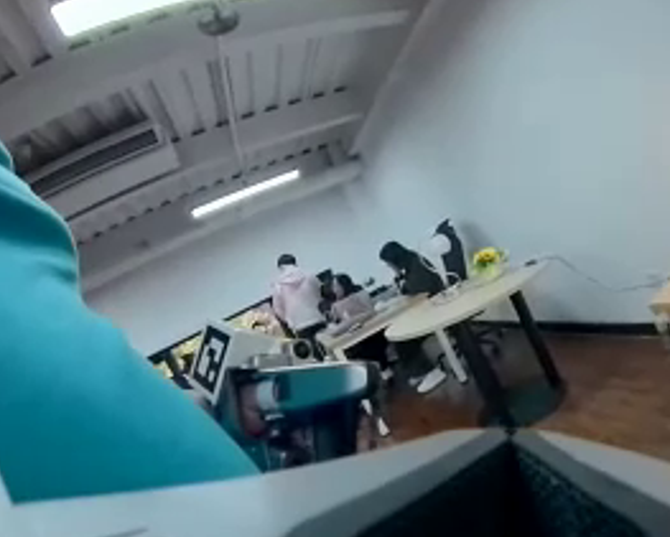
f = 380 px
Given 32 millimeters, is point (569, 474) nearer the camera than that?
No
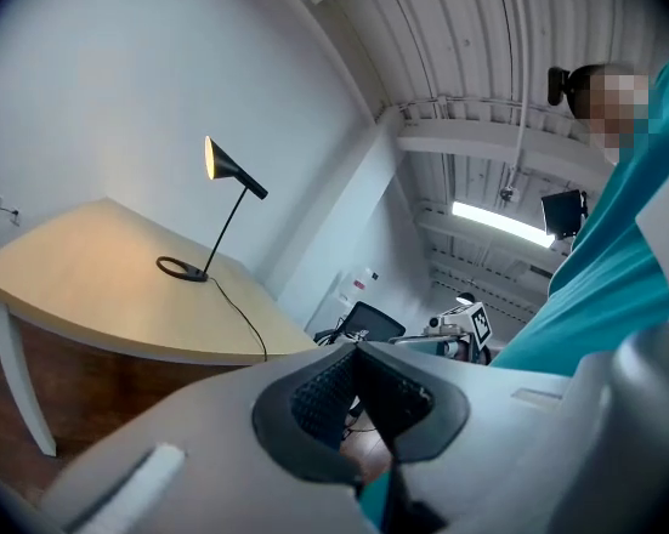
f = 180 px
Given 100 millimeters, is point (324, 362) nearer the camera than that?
Yes
